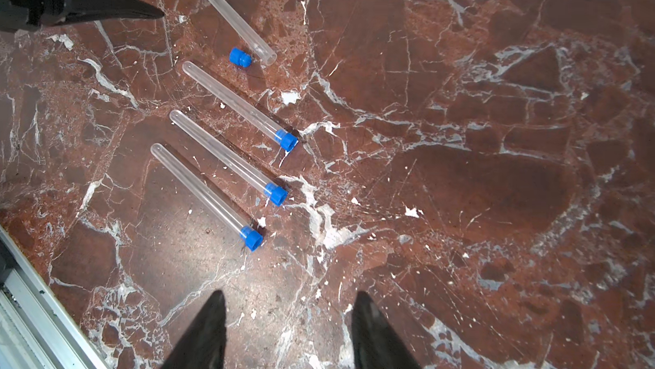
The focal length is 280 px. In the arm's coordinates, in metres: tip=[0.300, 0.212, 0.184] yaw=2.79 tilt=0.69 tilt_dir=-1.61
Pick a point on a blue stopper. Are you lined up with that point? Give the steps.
Blue stopper: at (251, 236)
Going straight down, the gripper lands at: (334, 239)
Error right in the picture ≈ -0.079 m
Error up in the picture ≈ 0.002 m
Picture right, in the arm's axes = (cos(yaw), sin(yaw)) = (cos(2.79), sin(2.79)) = (-0.939, 0.344)
Picture up, in the arm's axes = (-sin(yaw), cos(yaw)) = (-0.344, -0.939)
Move = error right × picture right + error up × picture up = -0.079 × (-0.939, 0.344) + 0.002 × (-0.344, -0.939) = (0.073, -0.029) m
Target = tip + move = (0.300, 0.212) + (0.073, -0.029) = (0.373, 0.183) m
Length of the move = √(0.073² + (-0.029)²) = 0.079 m
Lined up (within 0.02 m)? 0.079 ≥ 0.02, so no
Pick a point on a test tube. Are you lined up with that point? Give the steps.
Test tube: at (207, 196)
Going straight down, the gripper lands at: (334, 239)
Error right in the picture ≈ -0.136 m
Error up in the picture ≈ 0.036 m
Picture right, in the arm's axes = (cos(yaw), sin(yaw)) = (cos(2.79), sin(2.79)) = (-0.939, 0.344)
Picture up, in the arm's axes = (-sin(yaw), cos(yaw)) = (-0.344, -0.939)
Move = error right × picture right + error up × picture up = -0.136 × (-0.939, 0.344) + 0.036 × (-0.344, -0.939) = (0.115, -0.081) m
Target = tip + move = (0.300, 0.212) + (0.115, -0.081) = (0.415, 0.131) m
Length of the move = √(0.115² + (-0.081)²) = 0.141 m
Lined up (within 0.02 m)? 0.141 ≥ 0.02, so no
